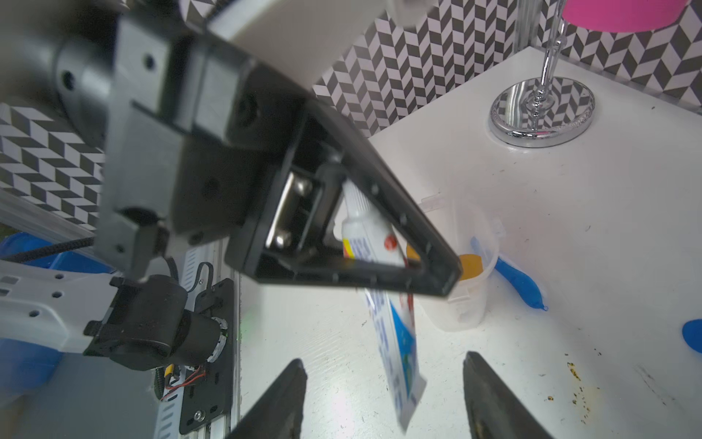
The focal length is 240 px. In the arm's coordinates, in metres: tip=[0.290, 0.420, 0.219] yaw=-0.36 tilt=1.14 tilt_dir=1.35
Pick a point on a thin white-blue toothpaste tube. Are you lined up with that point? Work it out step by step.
Thin white-blue toothpaste tube: at (395, 333)
Where the gripper would land, going straight down: (427, 409)
Gap right in the image ≈ 0.007 m (measured in the arm's xy plane; from this camera angle, the point appears left of the landing spot)
Gap up in the image ≈ 0.015 m
Image right, in the arm's axes = (cos(yaw), sin(yaw)) = (cos(-0.36), sin(-0.36)) = (0.936, -0.352)
Image up, in the arm's axes = (-sin(yaw), cos(yaw)) = (0.352, 0.936)
Move = gap right * image right + gap up * image up = 0.007 * (0.936, -0.352) + 0.015 * (0.352, 0.936) = (0.012, 0.012) m
Goal = tip + move = (0.290, 0.420) + (0.012, 0.012) = (0.302, 0.432) m
Distance to move = sqrt(0.012^2 + 0.012^2) = 0.017 m
Lined up (within 0.02 m)? 0.017 < 0.02, so yes
